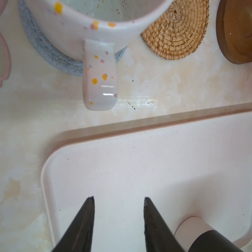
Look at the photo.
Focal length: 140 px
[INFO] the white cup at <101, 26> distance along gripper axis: 1.1 centimeters
